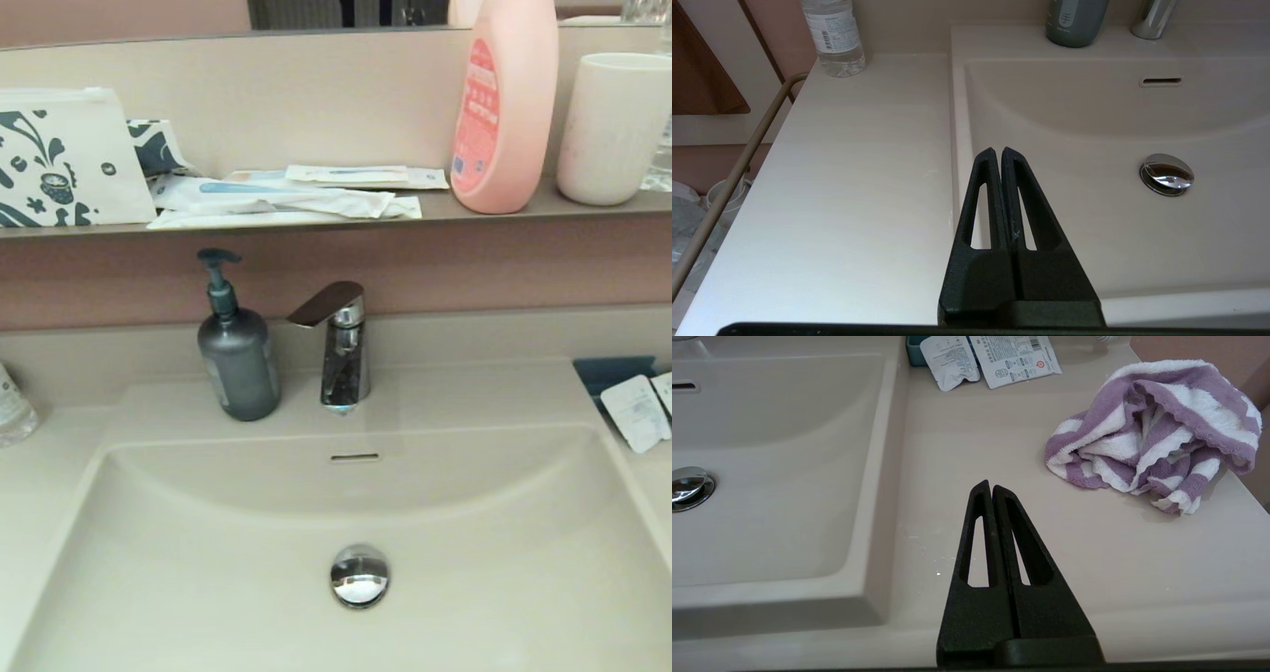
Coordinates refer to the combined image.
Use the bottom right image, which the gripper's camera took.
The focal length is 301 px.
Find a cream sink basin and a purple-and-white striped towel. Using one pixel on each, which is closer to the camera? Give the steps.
Cream sink basin: pixel (766, 490), depth ≈ 39.2 cm
Purple-and-white striped towel: pixel (1157, 431), depth ≈ 29.2 cm
Comparison: 29.2 < 39.2
Answer: purple-and-white striped towel
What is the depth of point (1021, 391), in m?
0.418
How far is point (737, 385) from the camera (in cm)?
39.8
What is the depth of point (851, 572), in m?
0.220
